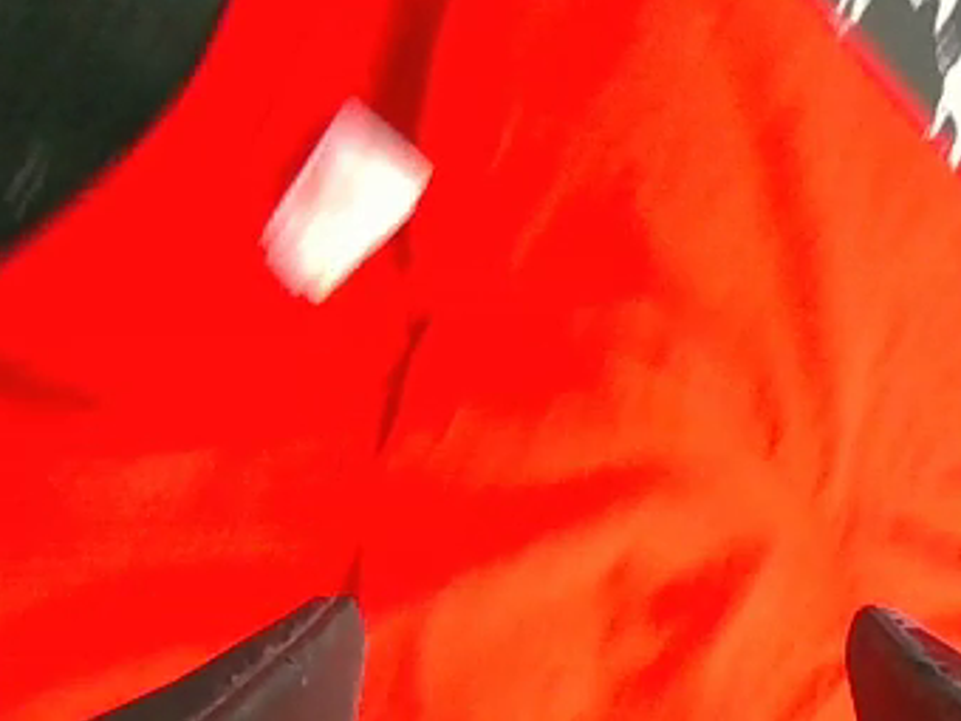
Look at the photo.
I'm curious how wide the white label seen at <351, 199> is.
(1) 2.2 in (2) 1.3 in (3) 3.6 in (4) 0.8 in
4
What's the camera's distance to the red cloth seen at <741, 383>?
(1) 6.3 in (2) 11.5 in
2
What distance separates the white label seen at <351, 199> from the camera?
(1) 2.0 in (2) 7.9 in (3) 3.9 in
2
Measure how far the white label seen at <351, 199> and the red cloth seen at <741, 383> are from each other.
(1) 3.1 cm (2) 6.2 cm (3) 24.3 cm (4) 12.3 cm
4
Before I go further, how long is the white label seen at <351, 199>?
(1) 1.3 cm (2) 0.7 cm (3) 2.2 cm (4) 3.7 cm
4
